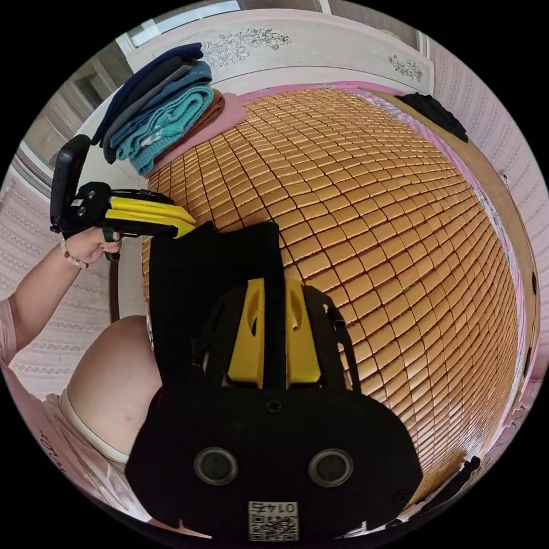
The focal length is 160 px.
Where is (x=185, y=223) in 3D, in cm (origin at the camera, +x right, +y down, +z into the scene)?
(-13.2, -8.2, 20.3)

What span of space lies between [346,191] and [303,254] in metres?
0.12

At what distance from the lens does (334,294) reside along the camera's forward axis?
0.18 meters

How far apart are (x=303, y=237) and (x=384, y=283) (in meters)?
0.12

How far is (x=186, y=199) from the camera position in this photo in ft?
0.80

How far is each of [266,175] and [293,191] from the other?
58 millimetres

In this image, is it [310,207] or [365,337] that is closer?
[365,337]

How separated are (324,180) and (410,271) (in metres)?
0.18

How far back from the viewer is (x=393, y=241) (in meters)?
0.18

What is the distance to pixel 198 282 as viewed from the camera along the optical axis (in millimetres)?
198

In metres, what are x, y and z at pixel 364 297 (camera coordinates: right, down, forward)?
(0.104, 0.020, 0.172)

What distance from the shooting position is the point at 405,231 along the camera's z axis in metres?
0.18

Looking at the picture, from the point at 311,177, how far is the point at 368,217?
0.11 m

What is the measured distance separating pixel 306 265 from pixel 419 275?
160 mm

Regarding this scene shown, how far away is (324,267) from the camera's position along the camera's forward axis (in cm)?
18.5

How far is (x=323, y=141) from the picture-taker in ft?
0.78

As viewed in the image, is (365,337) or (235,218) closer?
(365,337)

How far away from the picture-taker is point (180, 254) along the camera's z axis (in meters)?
0.21

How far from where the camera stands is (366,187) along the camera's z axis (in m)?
0.20

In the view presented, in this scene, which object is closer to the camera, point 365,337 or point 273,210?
point 365,337

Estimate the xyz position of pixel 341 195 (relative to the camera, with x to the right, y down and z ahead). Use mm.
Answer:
(95, -123, 204)
